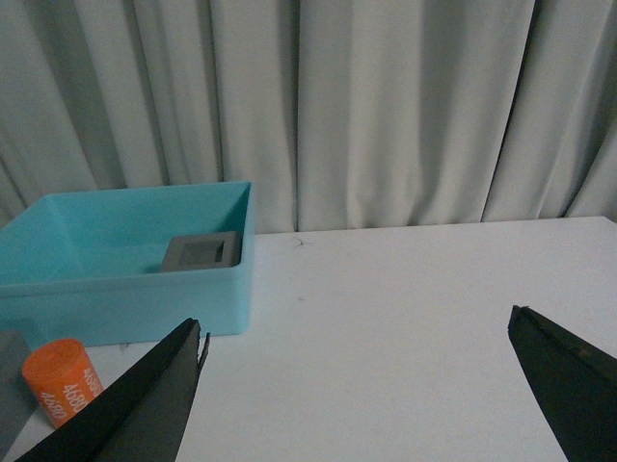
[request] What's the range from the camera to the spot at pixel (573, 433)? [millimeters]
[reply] Around 81 mm.
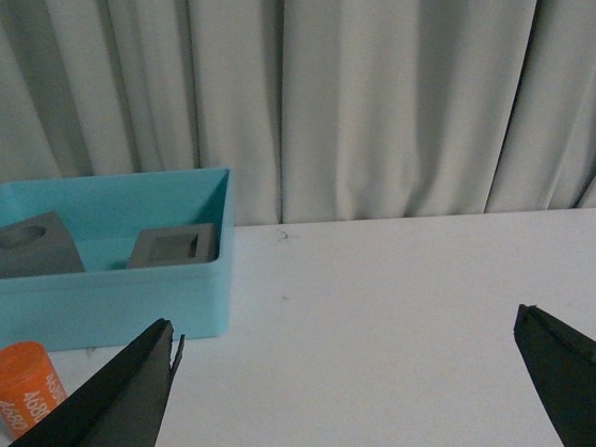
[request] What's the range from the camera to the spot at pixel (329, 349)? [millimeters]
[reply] Around 452 mm.
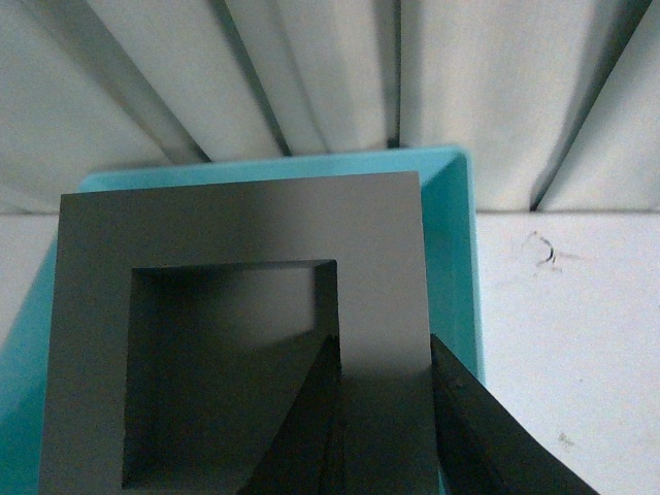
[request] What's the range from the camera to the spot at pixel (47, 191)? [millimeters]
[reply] Around 425 mm.
